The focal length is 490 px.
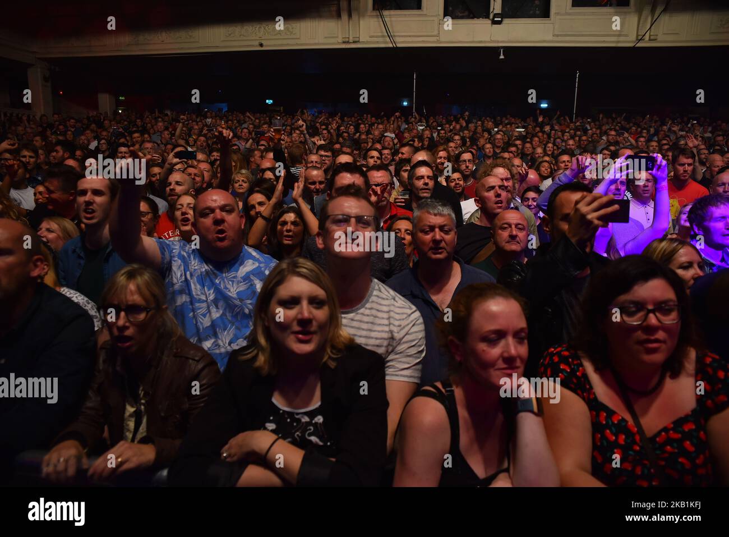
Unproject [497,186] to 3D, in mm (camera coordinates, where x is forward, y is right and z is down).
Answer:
(3086, 837, -520)

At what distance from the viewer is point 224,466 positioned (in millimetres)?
1406

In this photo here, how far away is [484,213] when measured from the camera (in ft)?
10.6

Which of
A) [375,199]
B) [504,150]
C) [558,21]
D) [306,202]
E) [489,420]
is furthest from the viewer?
[558,21]

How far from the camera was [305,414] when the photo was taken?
1.54m

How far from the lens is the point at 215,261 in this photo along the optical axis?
2.27 m

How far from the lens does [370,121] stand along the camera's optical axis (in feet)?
40.0

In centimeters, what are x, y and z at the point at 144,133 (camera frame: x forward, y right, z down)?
(930, -418, -257)

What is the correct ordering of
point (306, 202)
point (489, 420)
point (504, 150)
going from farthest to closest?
point (504, 150), point (306, 202), point (489, 420)

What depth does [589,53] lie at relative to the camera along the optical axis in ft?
44.9

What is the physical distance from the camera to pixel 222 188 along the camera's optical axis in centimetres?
311

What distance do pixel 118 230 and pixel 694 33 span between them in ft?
50.6

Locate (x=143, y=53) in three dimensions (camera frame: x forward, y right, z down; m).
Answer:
(15.05, -6.81, -6.61)

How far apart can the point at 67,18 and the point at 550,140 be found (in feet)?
49.5

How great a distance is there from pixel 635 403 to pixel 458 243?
67.4 inches

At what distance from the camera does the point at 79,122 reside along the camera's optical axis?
43.5 feet

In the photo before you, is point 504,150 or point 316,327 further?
point 504,150

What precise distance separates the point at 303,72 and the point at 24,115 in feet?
28.5

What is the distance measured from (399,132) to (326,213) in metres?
8.60

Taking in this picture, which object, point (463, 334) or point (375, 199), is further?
point (375, 199)

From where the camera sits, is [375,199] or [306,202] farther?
[306,202]

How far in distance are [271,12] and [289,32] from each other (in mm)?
866

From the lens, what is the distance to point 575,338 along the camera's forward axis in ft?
5.23
